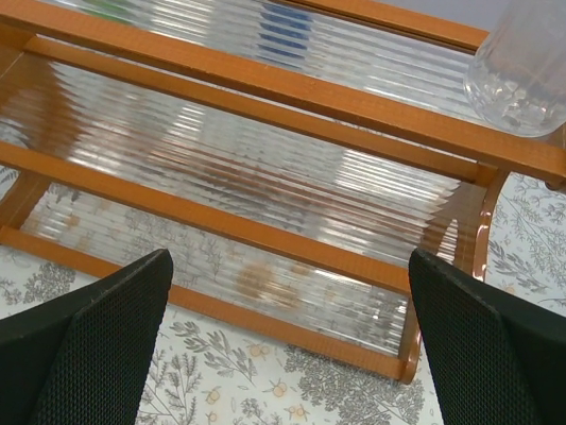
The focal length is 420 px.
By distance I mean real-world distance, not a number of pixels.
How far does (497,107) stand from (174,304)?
1.192 ft

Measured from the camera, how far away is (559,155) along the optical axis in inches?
8.95

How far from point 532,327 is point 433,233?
41.2 centimetres

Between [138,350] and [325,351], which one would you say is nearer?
[138,350]

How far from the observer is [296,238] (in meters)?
0.35

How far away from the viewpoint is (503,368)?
3.18 inches

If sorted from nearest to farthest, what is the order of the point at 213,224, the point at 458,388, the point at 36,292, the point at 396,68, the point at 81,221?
the point at 458,388, the point at 396,68, the point at 213,224, the point at 36,292, the point at 81,221

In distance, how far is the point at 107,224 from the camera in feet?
1.69

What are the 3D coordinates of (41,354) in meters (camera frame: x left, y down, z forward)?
(0.043, 0.025, 0.074)

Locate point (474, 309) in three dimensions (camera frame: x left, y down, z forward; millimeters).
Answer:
(-44, 22, 94)

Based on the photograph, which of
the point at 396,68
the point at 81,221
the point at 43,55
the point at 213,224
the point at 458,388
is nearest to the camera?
the point at 458,388

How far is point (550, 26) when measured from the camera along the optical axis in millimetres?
187

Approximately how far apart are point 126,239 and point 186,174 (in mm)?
112

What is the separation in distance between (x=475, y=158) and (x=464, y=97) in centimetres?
4.2

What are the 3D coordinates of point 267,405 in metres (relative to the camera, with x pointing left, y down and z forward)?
(0.016, 0.198, 0.431)

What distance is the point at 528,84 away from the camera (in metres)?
0.21

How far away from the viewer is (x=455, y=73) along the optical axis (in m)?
0.26

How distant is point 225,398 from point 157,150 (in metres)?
0.33

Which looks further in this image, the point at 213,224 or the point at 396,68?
the point at 213,224

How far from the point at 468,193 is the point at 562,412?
0.35 meters

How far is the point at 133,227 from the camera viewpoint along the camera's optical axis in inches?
20.21

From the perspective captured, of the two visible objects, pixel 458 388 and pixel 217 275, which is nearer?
pixel 458 388

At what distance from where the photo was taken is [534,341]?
0.07 metres
